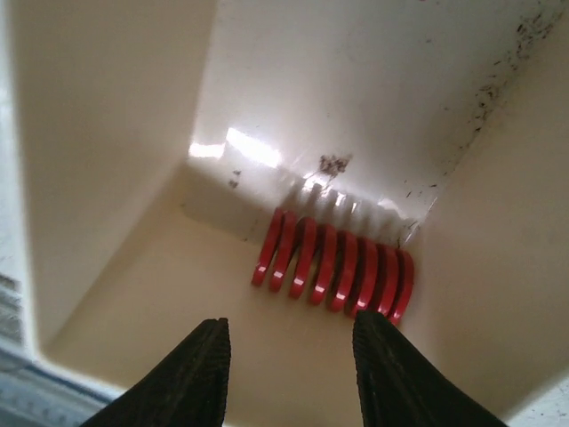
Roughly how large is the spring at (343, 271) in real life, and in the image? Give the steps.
Real span: about 5.3 cm
Edge pixels: (263, 245), (411, 294)
Span in pixels = sqrt((411 - 263)^2 + (294 - 245)^2) = 156 px
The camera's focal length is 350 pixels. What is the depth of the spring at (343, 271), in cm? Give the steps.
Distance = focal length * real span / span in pixels = 350 * 5.3 / 156 = 11.9 cm
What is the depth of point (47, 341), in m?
0.09
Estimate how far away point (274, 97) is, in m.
0.11
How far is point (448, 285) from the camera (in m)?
0.10
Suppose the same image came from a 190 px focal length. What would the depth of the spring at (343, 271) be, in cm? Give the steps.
Distance = focal length * real span / span in pixels = 190 * 5.3 / 156 = 6.5 cm
